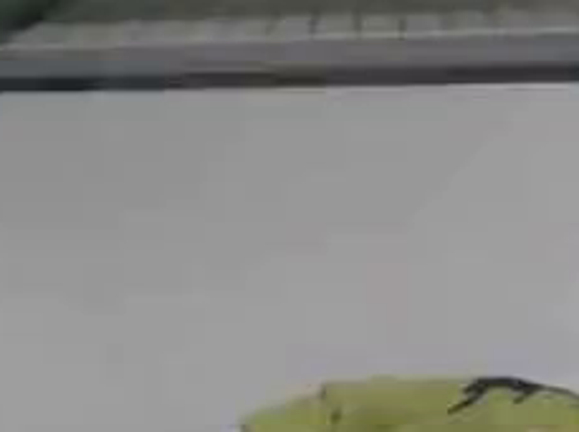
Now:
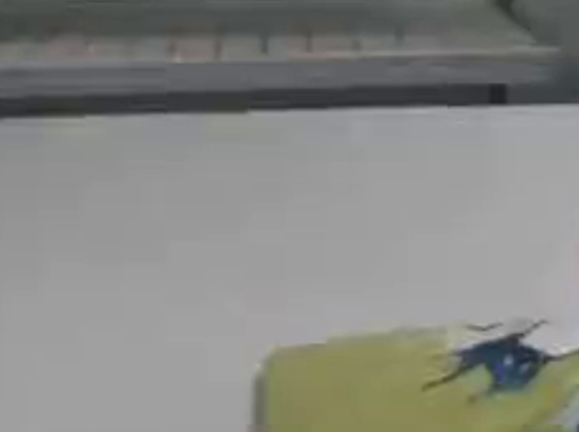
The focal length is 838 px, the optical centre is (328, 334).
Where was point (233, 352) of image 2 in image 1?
[387, 299]
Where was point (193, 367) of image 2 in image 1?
[351, 310]
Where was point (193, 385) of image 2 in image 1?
[351, 325]
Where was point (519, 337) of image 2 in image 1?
moved
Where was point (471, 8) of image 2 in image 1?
out of view
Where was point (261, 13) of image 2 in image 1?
out of view
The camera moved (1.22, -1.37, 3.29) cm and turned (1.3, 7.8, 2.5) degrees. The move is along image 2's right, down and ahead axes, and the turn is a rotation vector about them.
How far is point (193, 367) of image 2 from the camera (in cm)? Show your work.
Same point in image 1: (351, 310)
Lens distortion: small
Without the rotation = (351, 310) rotated by (-1.3, -7.8, -2.5) degrees = (236, 330)
Parallax in x = 236 − 193 = 43 px
Pixels from centre = 236 − 328 = -92 px
Depth = (focal length × move right − pixels from centre × move ahead) / parallax = (838 × 1.22 − (-92) × 3.29) / 43 = (1022.36 − (-302.68)) / 43 = 1325.04 / 43 = 30.8 cm
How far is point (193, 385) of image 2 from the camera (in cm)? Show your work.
Same point in image 1: (351, 325)
Lens distortion: small
Without the rotation = (351, 325) rotated by (-1.3, -7.8, -2.5) degrees = (237, 346)
Parallax in x = 237 − 193 = 44 px
Pixels from centre = 237 − 328 = -91 px
Depth = (focal length × move right − pixels from centre × move ahead) / parallax = (838 × 1.22 − (-91) × 3.29) / 44 = (1022.36 − (-299.39)) / 44 = 1321.75 / 44 = 30.0 cm
